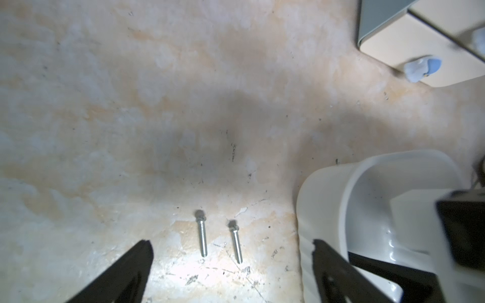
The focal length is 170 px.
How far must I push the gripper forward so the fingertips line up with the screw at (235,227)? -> It's 4.9 centimeters.
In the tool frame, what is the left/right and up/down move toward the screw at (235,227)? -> It's 0.1 centimeters to the left and 4.2 centimeters down.
